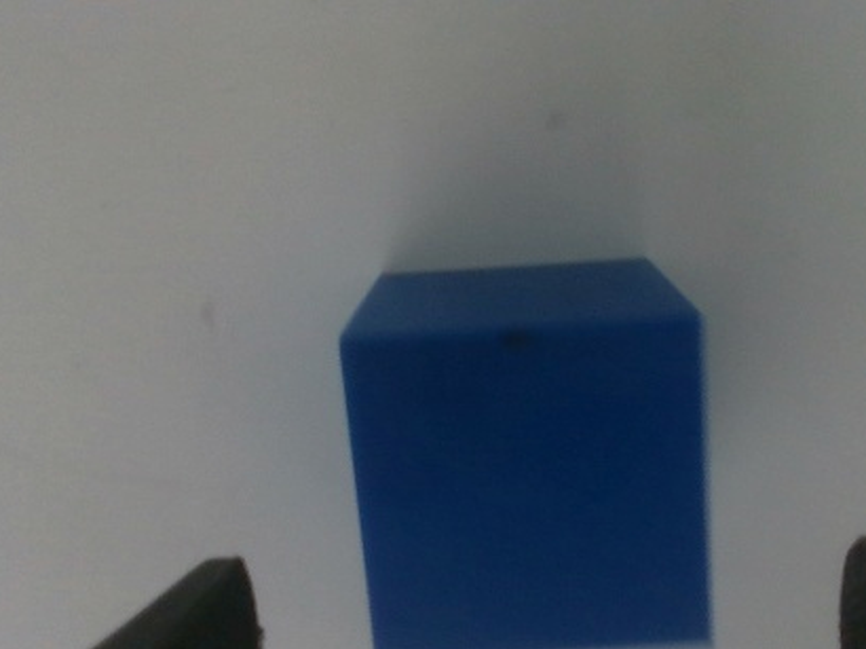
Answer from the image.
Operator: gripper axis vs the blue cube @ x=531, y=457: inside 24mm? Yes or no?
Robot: yes
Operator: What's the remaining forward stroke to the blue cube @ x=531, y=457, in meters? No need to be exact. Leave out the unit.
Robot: 0.02
